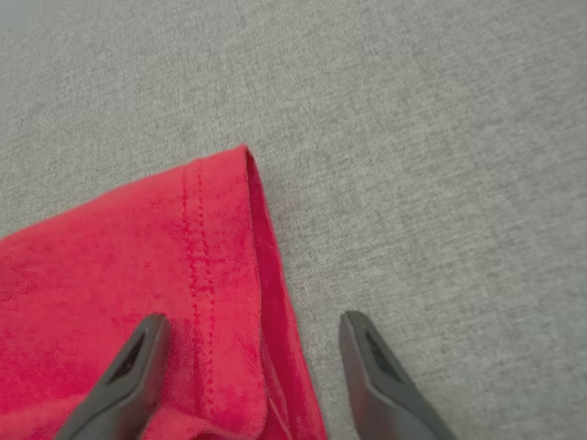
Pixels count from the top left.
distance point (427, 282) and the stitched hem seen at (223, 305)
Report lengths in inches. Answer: 2.0 inches
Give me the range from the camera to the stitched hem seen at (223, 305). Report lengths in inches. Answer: 4.1 inches
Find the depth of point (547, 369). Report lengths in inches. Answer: 3.5 inches
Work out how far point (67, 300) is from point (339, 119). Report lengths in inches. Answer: 3.9 inches
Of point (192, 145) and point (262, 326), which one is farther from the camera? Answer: Point (192, 145)
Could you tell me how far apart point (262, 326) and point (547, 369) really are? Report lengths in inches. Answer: 2.5 inches
